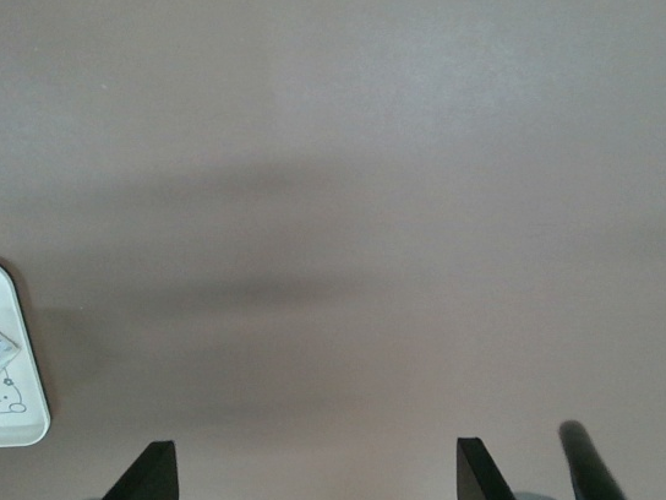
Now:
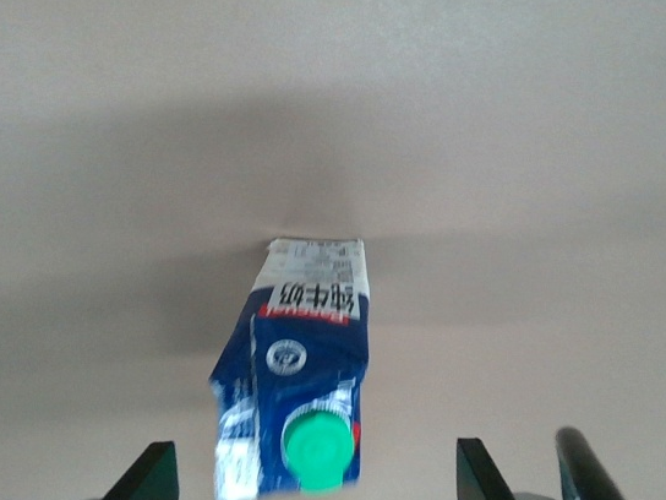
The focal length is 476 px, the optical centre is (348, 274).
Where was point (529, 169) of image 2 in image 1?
[609, 173]
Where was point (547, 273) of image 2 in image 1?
[624, 262]
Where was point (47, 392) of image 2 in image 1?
[195, 362]
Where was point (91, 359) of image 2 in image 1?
[236, 333]
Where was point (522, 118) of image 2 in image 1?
[603, 131]
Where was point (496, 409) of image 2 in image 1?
[578, 386]
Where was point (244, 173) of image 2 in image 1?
[379, 175]
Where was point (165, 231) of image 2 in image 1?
[312, 222]
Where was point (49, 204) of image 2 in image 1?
[223, 199]
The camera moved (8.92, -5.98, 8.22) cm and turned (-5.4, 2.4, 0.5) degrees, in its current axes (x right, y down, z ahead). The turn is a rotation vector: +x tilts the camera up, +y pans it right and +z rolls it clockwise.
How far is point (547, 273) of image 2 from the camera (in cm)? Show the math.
Same point in image 1: (624, 262)
Lens distortion: small
With the camera's turn undone = (624, 262) rotated by (5.4, -2.4, -0.5) degrees = (599, 215)
Disparity in y = 215 - 273 = -58 px
Pixels from centre = 215 - 274 = -59 px
Depth = (focal length * move down - pixels from centre * move ahead) / disparity = (476 * (-5.98) - (-59) * 8.22) / (-58) = (-2846.48 - (-484.98)) / (-58) = -2361.5 / (-58) = 40.7 cm
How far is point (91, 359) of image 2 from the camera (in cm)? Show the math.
Same point in image 1: (236, 333)
Lens distortion: small
With the camera's turn undone = (236, 333) rotated by (5.4, -2.4, -0.5) degrees = (216, 289)
Disparity in x = 216 - 91 = 125 px
Pixels from centre = 216 - 348 = -132 px
Depth = (focal length * move right - pixels from centre * move ahead) / disparity = (476 * 8.92 - (-132) * 8.22) / 125 = (4245.92 - (-1085.04)) / 125 = 5330.96 / 125 = 42.6 cm
